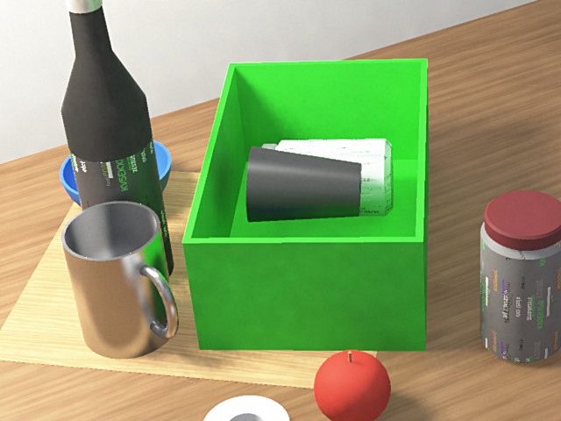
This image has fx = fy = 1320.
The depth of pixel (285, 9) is 172.6 cm.
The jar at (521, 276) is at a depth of 106.4 cm.
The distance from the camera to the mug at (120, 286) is 112.4 cm.
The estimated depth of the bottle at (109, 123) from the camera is 113.7 cm.
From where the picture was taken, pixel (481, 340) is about 115.3 cm away.
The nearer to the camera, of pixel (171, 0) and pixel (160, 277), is pixel (160, 277).
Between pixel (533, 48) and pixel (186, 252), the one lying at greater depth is pixel (533, 48).
